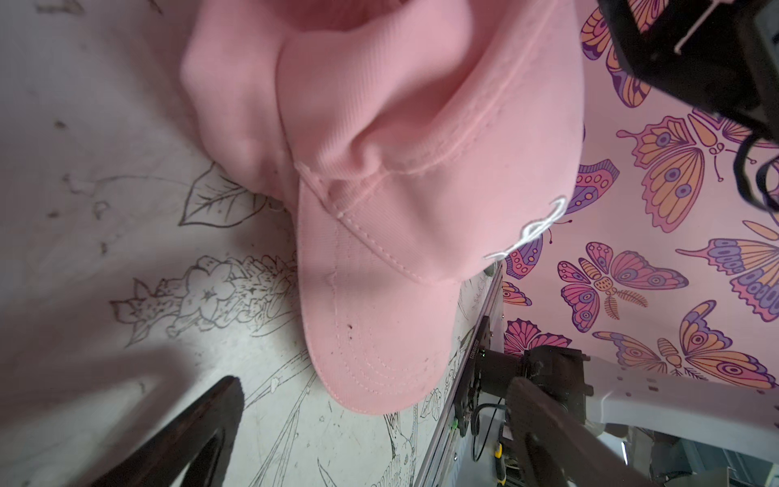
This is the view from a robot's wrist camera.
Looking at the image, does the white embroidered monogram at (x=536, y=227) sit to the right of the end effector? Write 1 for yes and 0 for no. 1
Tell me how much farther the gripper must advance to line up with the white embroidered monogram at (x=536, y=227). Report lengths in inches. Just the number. 1
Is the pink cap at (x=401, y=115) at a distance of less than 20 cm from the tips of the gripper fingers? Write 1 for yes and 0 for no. 1
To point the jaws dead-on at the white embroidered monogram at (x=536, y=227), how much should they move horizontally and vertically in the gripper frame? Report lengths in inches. 2 to the right; 2 up
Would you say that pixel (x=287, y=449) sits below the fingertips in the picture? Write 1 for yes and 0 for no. 1
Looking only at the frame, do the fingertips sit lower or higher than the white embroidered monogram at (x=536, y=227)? lower
